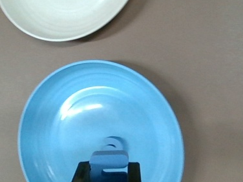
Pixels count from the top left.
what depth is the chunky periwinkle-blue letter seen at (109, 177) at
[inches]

5.7

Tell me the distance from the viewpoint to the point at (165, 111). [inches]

10.4

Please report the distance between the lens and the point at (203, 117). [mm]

268

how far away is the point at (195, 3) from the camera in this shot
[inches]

10.4

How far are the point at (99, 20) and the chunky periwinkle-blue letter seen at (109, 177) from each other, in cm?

18.9

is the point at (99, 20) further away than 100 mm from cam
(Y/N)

Y

